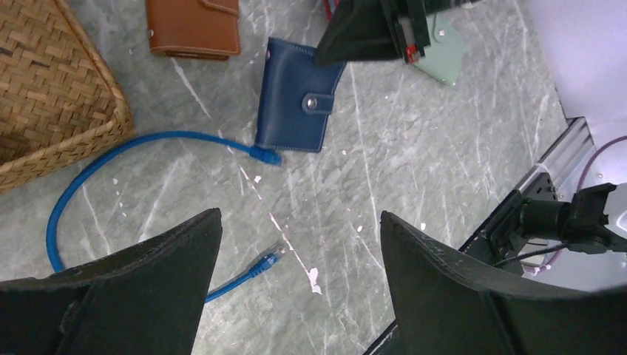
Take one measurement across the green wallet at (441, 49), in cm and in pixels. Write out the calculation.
Physical size ≈ 7.8 cm
Edges: (433, 77), (449, 25)
Apparent size = √((449 - 433)² + (77 - 25)²) = 54 px
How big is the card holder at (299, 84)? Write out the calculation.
Physical size ≈ 10.2 cm
Edges: (282, 149), (308, 47)
Apparent size = √((308 - 282)² + (149 - 47)²) = 105 px
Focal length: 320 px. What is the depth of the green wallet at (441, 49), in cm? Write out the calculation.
Distance from the camera = focal length × physical size / apparent size = 320 × 7.8 / 54 = 46.2 cm
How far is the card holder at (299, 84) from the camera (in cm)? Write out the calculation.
Distance from the camera = focal length × physical size / apparent size = 320 × 10.2 / 105 = 31.1 cm
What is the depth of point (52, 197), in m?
0.255
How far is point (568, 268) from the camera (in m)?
0.614
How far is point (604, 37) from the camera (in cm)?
55.5
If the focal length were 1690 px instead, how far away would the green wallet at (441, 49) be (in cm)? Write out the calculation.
Distance from the camera = focal length × physical size / apparent size = 1690 × 7.8 / 54 = 244.1 cm
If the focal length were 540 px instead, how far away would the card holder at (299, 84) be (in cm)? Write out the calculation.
Distance from the camera = focal length × physical size / apparent size = 540 × 10.2 / 105 = 52.5 cm
